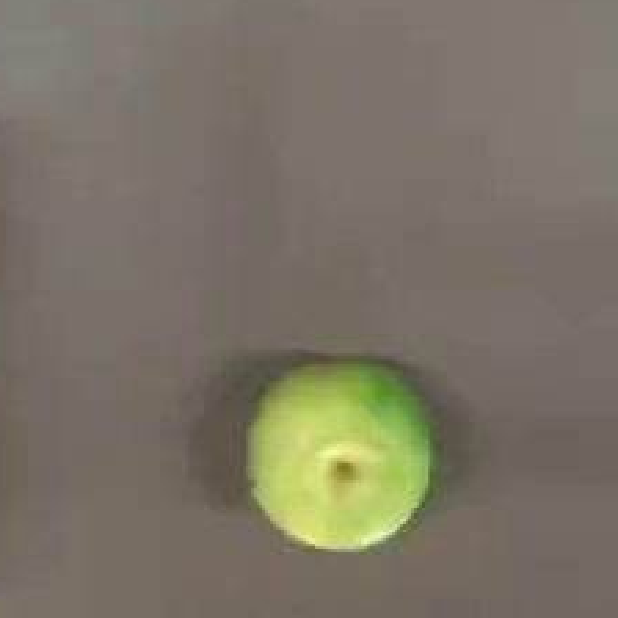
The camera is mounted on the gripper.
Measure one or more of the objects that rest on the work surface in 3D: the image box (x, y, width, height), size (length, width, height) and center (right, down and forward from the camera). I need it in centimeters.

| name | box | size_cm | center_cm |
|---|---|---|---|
| green apple | [248, 361, 185, 191] | [7.6, 7.5, 6.4] | [1.3, 5.9, 47.0] |

